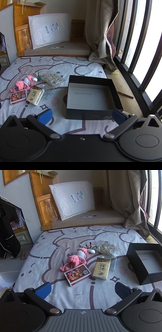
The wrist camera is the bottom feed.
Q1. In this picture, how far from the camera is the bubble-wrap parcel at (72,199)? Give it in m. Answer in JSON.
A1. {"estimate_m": 0.657}

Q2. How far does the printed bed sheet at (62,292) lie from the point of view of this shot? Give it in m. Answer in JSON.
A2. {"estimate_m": 0.314}

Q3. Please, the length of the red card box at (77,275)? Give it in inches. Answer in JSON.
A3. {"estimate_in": 3.5}

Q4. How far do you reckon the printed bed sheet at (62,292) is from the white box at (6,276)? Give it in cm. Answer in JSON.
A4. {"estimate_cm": 51.8}

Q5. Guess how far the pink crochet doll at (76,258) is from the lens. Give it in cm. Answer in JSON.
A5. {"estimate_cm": 35.9}

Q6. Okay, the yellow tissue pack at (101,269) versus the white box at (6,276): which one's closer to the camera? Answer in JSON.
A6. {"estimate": "yellow tissue pack"}

